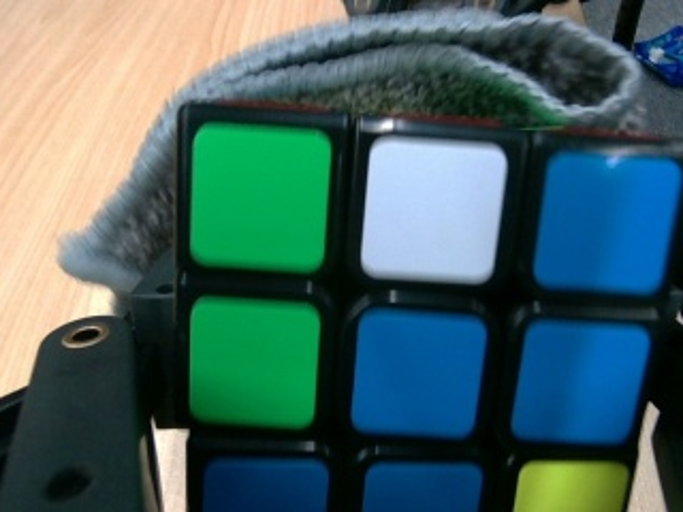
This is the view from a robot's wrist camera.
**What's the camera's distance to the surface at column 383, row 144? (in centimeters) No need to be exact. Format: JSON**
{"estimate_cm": 6}

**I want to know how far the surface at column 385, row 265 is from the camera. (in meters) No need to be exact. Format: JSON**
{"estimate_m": 0.07}

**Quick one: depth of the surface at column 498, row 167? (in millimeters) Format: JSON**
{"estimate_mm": 63}

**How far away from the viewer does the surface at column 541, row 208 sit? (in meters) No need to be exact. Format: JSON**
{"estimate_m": 0.06}

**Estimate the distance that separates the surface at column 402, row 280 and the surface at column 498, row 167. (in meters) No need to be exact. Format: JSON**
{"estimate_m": 0.02}

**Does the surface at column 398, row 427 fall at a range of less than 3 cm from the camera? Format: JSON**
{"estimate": false}

